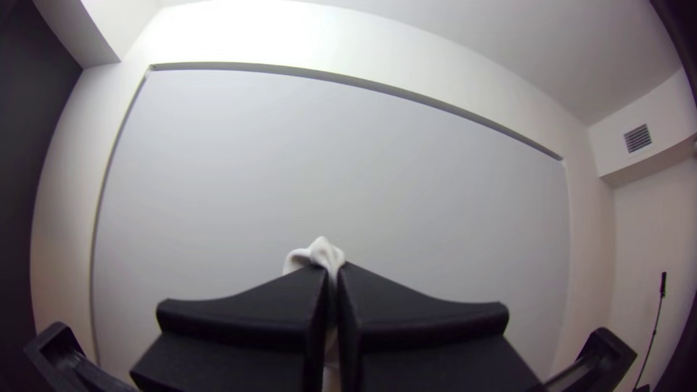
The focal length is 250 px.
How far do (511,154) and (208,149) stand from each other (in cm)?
106.3

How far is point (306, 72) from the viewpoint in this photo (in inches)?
29.01

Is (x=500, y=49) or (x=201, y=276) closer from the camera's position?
(x=201, y=276)

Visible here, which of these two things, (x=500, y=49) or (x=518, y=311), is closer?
(x=518, y=311)

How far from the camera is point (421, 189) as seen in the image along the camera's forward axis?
0.695m

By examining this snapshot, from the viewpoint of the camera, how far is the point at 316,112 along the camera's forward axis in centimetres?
71.8

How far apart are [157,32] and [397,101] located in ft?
3.584

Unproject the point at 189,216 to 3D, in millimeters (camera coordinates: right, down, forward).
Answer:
(-387, 43, 605)

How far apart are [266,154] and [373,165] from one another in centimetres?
30.2

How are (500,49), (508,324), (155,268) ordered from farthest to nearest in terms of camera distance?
1. (500,49)
2. (508,324)
3. (155,268)

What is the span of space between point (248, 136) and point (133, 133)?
1.441 feet

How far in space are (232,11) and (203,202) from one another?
82.1cm

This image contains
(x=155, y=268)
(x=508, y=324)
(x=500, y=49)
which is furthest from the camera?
(x=500, y=49)

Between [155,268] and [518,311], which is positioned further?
[518,311]

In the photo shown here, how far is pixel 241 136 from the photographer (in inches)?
26.69

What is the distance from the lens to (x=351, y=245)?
638 mm

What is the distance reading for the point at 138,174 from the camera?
0.610 meters

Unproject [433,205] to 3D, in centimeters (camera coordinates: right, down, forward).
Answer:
(30.0, 1.2, 68.8)

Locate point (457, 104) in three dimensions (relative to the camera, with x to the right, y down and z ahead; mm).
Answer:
(447, -343, 761)

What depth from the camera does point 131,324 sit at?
0.501 m

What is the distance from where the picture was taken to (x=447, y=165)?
725 millimetres

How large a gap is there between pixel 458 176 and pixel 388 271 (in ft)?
1.235

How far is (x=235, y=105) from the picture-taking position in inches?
27.55
